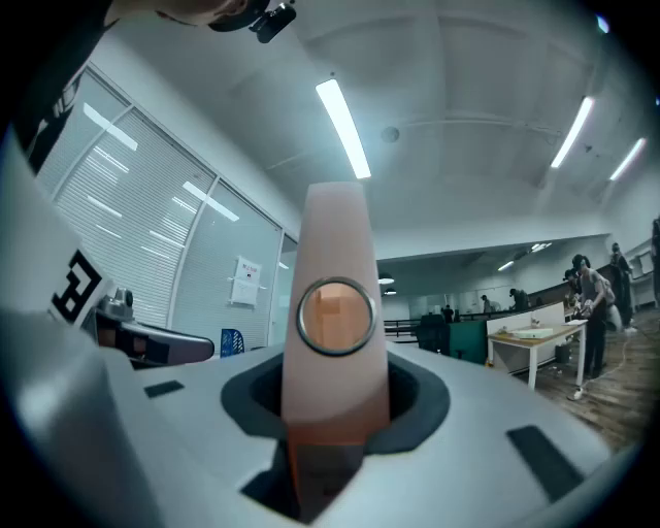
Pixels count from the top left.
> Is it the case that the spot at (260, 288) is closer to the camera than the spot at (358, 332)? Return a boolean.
false
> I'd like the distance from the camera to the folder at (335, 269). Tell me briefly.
The distance from the camera to the folder at (335, 269) is 7.9 centimeters.
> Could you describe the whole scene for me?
This is a fisheye view of a large indoor workspace with long bright ceiling lights and glass partitions with blinds on the left. A tall pinkish object with a metal-rimmed round hole stands up close in the middle, with pale surfaces and dark parts around its base. On the right, people stand near a table on a wood-look floor.
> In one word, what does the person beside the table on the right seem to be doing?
Standing
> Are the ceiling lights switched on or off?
The ceiling lights are switched on.
